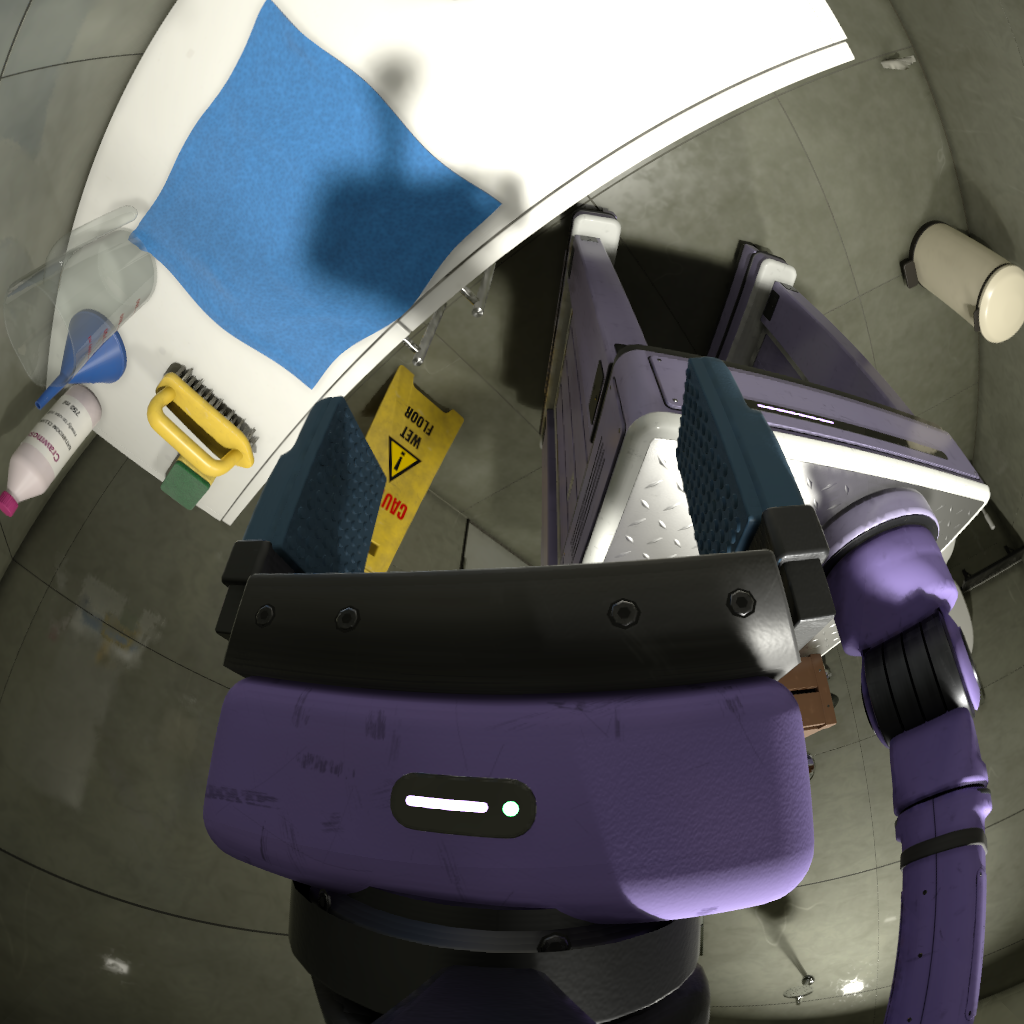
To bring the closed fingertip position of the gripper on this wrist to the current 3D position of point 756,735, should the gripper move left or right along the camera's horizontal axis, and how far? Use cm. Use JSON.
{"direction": "right", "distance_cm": 3.0}

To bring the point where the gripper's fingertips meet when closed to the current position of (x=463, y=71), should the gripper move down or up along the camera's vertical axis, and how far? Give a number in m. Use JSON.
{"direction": "up", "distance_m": 0.302}

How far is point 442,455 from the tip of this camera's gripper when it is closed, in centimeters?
133.3

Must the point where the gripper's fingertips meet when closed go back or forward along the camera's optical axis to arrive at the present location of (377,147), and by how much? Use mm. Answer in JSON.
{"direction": "forward", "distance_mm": 139}

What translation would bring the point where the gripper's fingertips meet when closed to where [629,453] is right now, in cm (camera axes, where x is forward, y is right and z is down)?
(25.6, 10.1, -2.5)

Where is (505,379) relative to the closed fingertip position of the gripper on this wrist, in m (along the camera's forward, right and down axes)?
(1.282, -0.022, -0.398)

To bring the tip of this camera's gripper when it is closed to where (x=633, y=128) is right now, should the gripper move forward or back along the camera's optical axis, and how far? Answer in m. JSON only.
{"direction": "forward", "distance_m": 0.123}

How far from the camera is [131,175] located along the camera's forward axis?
0.797 feet

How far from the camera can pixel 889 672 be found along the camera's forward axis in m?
0.320

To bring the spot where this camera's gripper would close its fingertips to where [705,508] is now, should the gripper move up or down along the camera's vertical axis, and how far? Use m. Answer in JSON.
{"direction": "down", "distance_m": 0.025}

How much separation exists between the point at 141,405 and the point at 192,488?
14.5 centimetres

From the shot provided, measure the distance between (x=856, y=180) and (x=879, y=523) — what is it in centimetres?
116.4

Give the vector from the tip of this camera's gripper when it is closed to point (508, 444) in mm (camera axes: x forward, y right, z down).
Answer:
(1491, -14, -217)

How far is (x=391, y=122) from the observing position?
25.1cm

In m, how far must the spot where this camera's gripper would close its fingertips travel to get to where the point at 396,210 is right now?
0.307

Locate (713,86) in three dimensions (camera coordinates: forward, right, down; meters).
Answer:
(0.212, 0.154, -0.325)

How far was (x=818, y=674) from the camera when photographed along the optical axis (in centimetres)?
68.9

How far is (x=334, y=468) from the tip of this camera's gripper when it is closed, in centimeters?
5.3

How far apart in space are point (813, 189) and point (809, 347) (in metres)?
0.569

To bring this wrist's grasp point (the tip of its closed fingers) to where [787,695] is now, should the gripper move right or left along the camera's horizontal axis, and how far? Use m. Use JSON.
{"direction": "right", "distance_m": 0.037}
